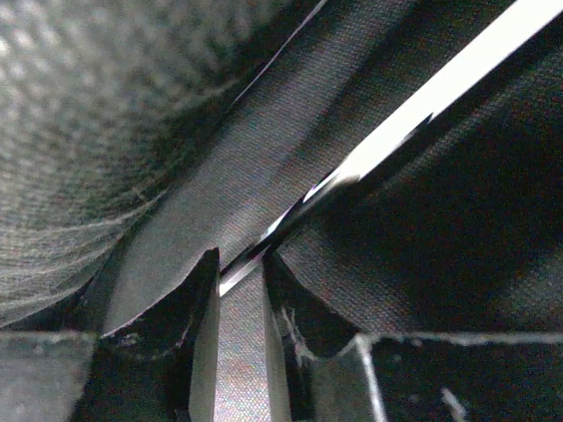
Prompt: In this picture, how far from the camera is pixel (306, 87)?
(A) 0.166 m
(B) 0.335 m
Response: (A)

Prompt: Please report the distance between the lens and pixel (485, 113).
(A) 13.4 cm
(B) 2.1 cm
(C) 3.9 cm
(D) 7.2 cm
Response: (A)

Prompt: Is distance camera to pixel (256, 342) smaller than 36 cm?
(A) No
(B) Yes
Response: (B)

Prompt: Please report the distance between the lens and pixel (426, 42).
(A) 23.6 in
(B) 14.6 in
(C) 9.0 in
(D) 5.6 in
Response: (D)

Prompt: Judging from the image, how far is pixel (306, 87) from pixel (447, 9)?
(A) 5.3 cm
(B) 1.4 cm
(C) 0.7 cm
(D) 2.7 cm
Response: (A)

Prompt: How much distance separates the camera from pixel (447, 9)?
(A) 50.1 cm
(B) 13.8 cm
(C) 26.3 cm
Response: (B)

